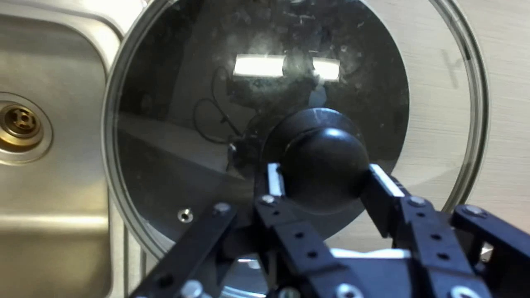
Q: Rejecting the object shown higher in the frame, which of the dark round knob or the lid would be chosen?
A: the dark round knob
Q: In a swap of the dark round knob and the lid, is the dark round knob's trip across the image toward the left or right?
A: left
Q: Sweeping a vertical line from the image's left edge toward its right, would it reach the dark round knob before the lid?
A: no
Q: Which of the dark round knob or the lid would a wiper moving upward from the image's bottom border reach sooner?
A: the dark round knob
